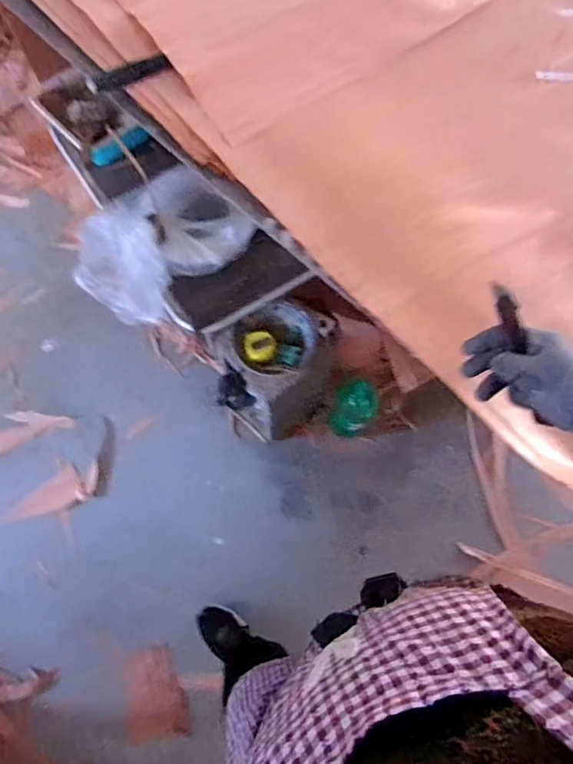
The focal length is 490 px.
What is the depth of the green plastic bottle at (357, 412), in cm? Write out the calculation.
Edges: (352, 379), (352, 437)
Physical span ≈ 15.0 cm
Span in pixels = 437 − 379 = 58 px
Depth = focal length × physical span ÷ span in pixels = 490 × 15.0 ÷ 58 = 126.7 cm
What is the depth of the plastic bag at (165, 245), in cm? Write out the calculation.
Edges: (89, 295), (212, 186)
Physical span ≈ 26.4 cm
Span in pixels = √((212 − 89)² + (295 − 186)²) = 164 px
Depth = focal length × physical span ÷ span in pixels = 490 × 26.4 ÷ 164 = 78.9 cm
